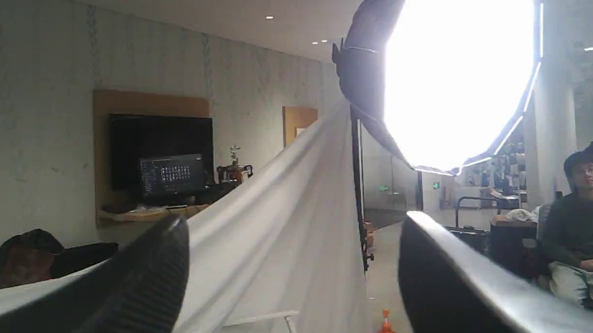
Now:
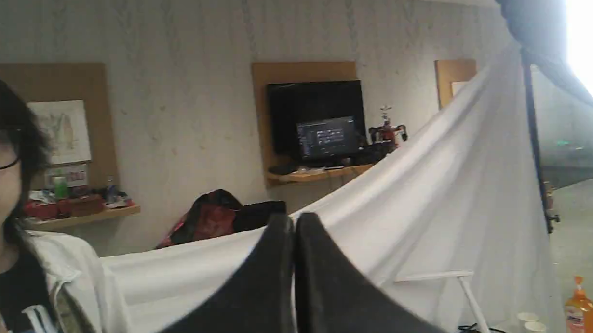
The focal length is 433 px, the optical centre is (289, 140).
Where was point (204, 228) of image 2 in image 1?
[12, 276]
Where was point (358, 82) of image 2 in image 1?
[209, 119]
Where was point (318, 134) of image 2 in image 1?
[163, 170]
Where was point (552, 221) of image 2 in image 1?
[368, 260]
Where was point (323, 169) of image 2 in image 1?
[164, 208]
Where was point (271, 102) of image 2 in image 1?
[113, 133]
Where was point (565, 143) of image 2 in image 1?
[385, 189]
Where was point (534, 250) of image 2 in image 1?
[354, 287]
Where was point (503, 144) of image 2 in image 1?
[331, 188]
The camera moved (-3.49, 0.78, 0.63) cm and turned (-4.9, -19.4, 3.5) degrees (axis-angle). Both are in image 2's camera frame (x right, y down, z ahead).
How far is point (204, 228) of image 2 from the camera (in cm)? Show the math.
In image 1: (12, 276)
Lens distortion: small
Without the rotation = (12, 276) rotated by (4.9, 19.4, -3.5) degrees = (197, 231)
Shift in x = 197 - 204 = -7 px, too small to triangulate
Estimated depth ≈ 342.7 cm
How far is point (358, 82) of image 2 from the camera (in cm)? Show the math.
In image 1: (209, 119)
Lens distortion: small
Without the rotation = (209, 119) rotated by (4.9, 19.4, -3.5) degrees = (355, 82)
Shift in x = 355 - 358 = -3 px, too small to triangulate
Estimated depth ≈ 467.6 cm
